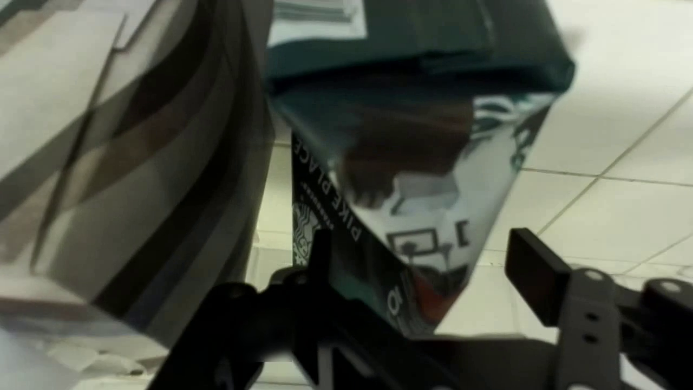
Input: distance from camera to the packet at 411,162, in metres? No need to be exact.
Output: The depth is 0.08 metres.
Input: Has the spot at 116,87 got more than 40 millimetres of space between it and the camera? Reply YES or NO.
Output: YES
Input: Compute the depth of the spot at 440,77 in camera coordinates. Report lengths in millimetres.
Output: 76 millimetres.
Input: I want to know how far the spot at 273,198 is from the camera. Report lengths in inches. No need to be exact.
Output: Estimated at 11 inches.
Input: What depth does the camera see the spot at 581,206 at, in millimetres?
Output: Its depth is about 272 millimetres.
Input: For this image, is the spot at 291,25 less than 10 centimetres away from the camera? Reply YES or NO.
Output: YES
